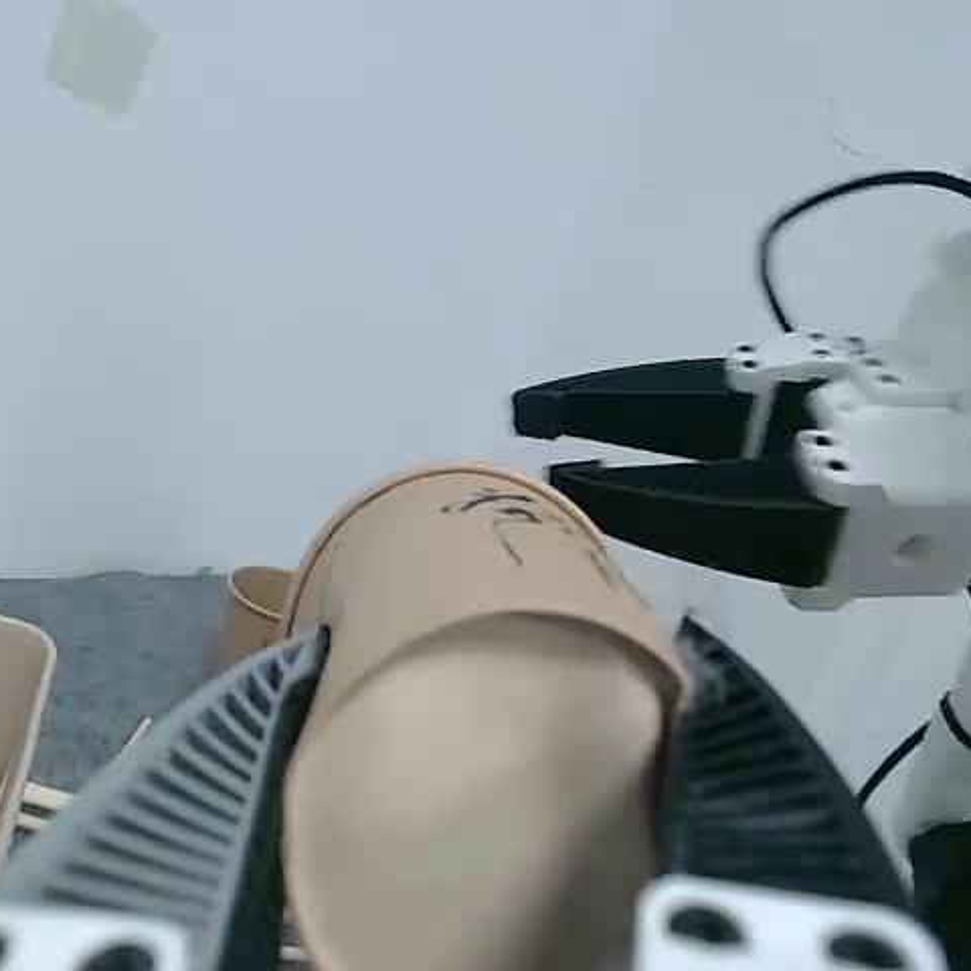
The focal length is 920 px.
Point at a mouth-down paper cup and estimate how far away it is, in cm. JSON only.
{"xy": [502, 686], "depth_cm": 9.7}
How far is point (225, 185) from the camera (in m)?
0.639
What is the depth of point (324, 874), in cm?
9.4
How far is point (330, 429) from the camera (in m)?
0.782
